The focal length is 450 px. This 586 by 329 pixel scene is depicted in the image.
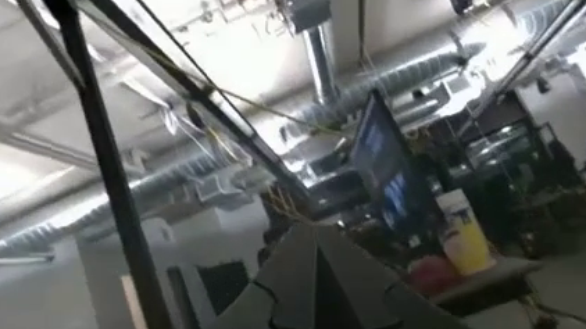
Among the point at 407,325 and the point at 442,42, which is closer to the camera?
the point at 407,325

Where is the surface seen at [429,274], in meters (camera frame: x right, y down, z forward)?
(0.345, 0.279, 1.157)

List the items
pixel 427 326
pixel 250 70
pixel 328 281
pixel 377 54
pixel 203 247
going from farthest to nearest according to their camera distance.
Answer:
pixel 203 247, pixel 377 54, pixel 250 70, pixel 328 281, pixel 427 326

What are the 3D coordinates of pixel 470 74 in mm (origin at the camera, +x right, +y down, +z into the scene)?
(2041, -1044, 5317)

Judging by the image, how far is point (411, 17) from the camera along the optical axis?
4288 mm

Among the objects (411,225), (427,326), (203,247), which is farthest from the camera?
(203,247)

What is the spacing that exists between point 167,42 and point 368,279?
233.9 centimetres

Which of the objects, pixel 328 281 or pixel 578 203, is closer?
pixel 328 281

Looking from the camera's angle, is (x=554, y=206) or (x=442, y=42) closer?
(x=442, y=42)

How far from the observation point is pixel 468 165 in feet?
18.342

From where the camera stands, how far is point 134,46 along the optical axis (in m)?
2.109

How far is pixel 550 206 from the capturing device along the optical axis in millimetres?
5383

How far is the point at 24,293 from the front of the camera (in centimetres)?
496.3

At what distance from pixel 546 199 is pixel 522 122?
939 millimetres

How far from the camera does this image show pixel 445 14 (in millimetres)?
4500

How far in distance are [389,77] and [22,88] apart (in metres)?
3.528

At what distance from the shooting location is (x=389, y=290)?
0.072 meters

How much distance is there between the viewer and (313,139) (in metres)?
5.225

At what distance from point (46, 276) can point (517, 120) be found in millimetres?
5905

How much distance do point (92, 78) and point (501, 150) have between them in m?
5.482

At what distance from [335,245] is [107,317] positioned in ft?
19.292

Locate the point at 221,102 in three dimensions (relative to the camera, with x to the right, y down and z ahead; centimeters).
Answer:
(-51.7, -44.7, 320.5)

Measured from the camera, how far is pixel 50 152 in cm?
383.4
